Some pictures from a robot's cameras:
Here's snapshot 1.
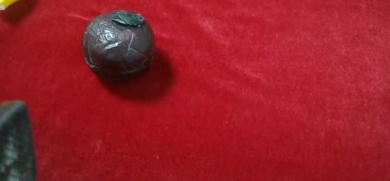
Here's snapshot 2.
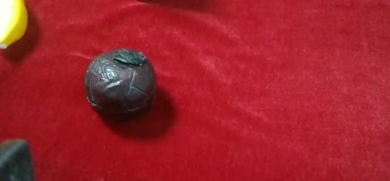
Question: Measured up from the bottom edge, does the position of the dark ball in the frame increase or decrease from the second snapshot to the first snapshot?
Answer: Increase

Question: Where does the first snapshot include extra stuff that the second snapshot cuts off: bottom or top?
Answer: Bottom

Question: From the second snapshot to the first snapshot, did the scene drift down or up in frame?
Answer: Up

